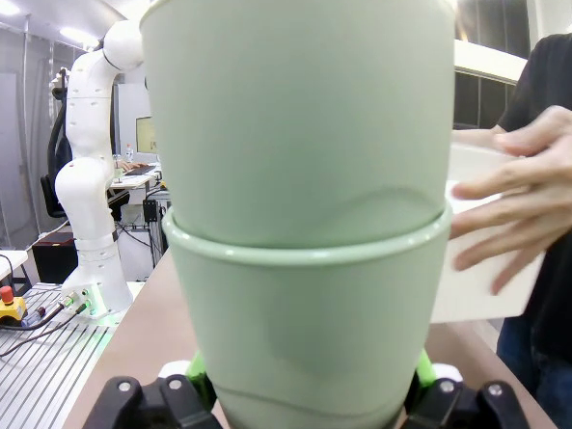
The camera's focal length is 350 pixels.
The spot at (15, 164) appears at a camera distance of 2.96m.
The distance between the lens and the spot at (502, 9) is 4.54m.
In camera coordinates, the spot at (137, 272) has a depth of 2.41m.
